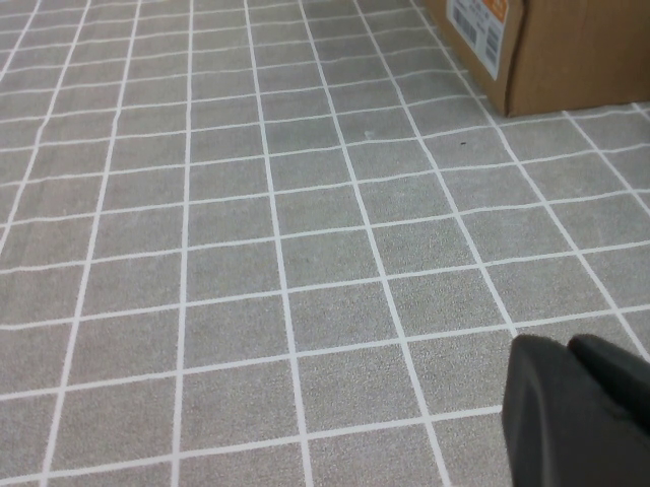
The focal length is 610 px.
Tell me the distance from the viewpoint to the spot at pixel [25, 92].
~0.458 metres
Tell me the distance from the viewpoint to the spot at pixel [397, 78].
~0.447 metres
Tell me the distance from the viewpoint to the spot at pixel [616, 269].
~0.297 metres
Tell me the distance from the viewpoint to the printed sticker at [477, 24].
~0.422 metres
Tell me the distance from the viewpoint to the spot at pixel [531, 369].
~0.098 metres
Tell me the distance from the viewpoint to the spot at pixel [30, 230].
~0.341 metres
